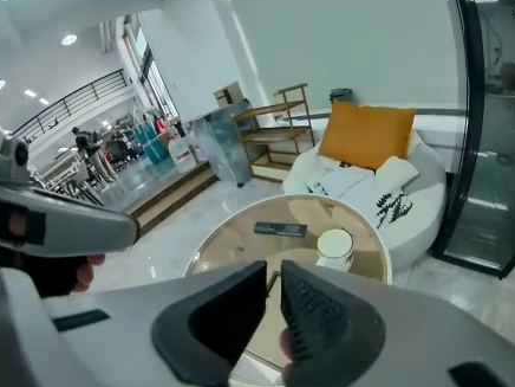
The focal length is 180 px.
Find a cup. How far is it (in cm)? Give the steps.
Location: (334, 246)
Edge pixels: (316, 248), (352, 250)
Apparent span = sqrt((352 - 316)**2 + (250 - 248)**2) = 36 px
True span ~ 7.0 cm
Depth = focal length * true span / apparent span = 180 * 7.0 / 36 = 35.0 cm
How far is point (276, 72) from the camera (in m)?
1.548
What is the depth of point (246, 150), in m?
1.725
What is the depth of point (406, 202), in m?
0.665
